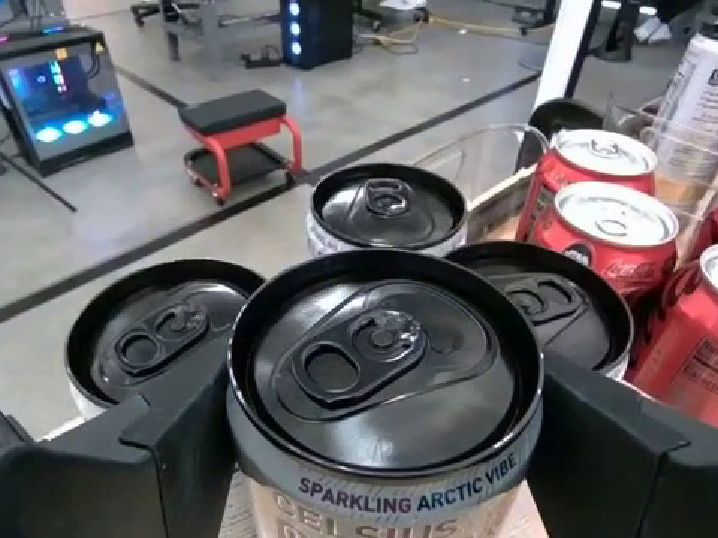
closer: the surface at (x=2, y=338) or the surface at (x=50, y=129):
The surface at (x=2, y=338)
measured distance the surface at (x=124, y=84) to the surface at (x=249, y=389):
3.58m
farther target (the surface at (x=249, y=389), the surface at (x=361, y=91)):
The surface at (x=361, y=91)
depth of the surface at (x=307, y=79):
3.21m
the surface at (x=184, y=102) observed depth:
2.88m
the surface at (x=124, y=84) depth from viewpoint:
3.08m
